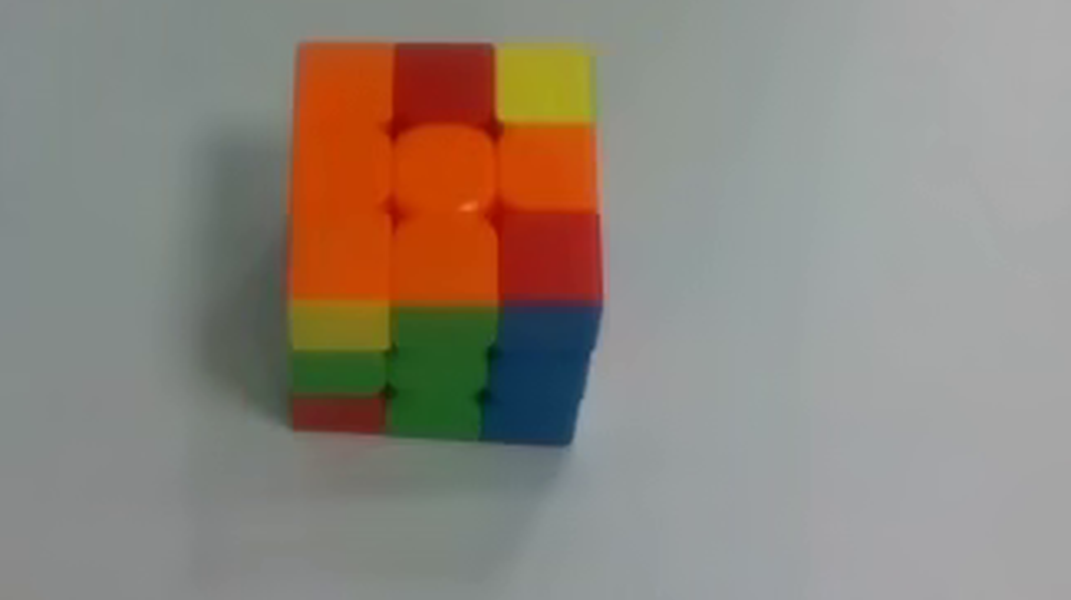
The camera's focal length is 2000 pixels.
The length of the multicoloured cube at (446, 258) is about 3 inches.
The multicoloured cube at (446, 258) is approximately 2 inches in width.
